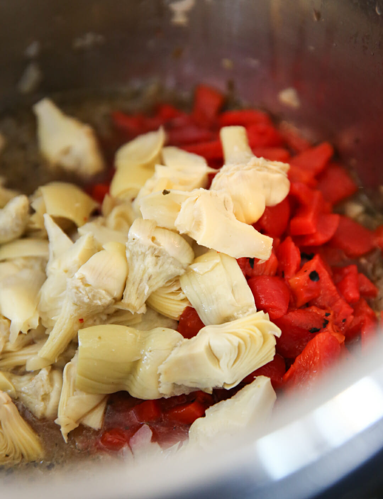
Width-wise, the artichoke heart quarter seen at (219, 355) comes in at 2 centimetres.
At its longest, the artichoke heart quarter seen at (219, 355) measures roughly 4 centimetres.
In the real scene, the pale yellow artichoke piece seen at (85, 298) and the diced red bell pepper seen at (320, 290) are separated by 7 centimetres, point to point.
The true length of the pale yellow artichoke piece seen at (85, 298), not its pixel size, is 5 centimetres.
